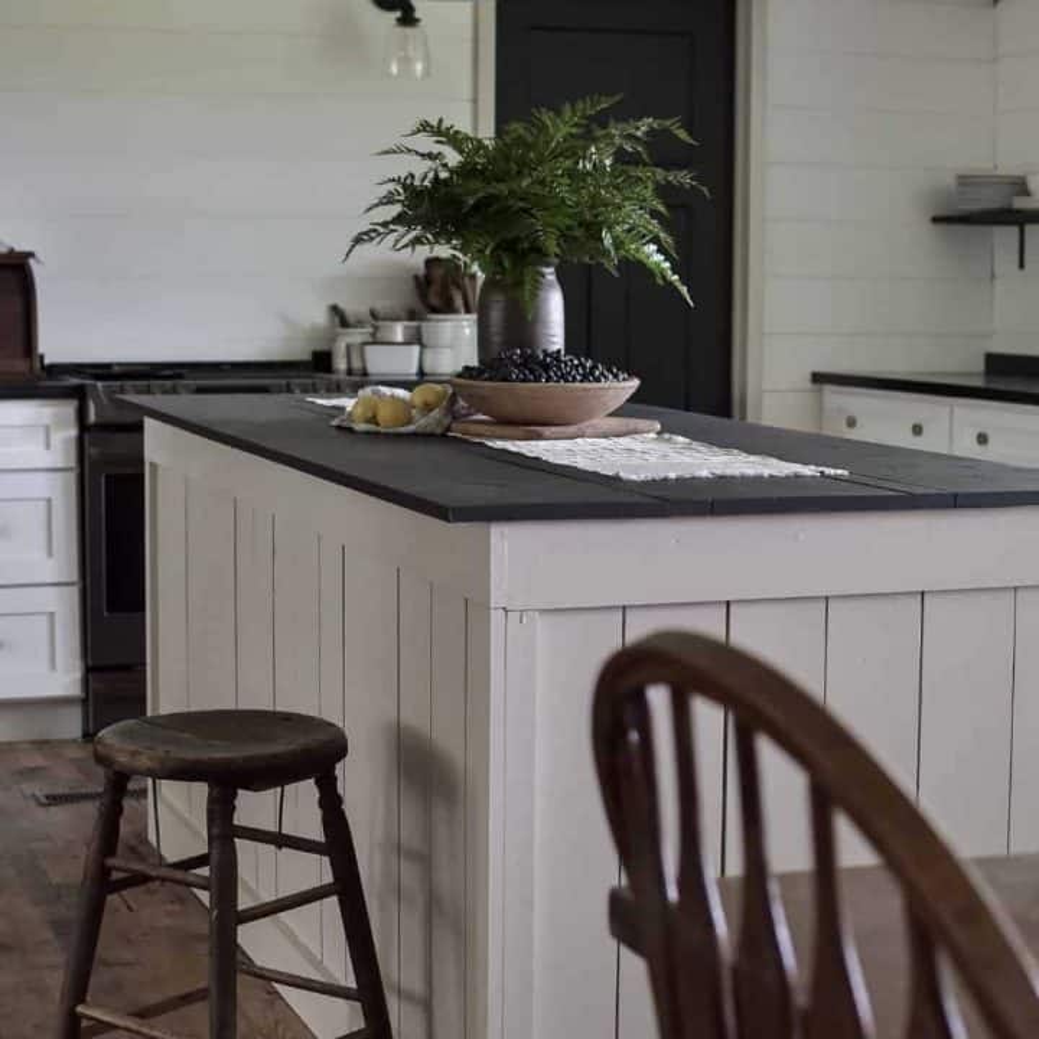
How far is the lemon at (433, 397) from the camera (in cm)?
329.1
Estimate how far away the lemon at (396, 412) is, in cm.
321.3
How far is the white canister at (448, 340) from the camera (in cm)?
539.1
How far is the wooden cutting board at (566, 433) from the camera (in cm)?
312.5
